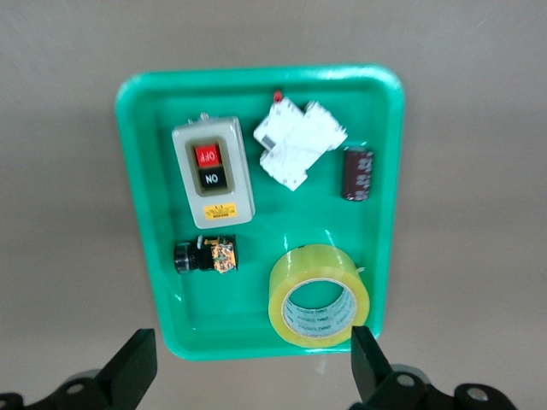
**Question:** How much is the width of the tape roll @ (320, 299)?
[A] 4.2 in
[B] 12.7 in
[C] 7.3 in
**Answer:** [A]

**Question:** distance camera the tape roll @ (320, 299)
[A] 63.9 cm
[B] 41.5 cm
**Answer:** [B]

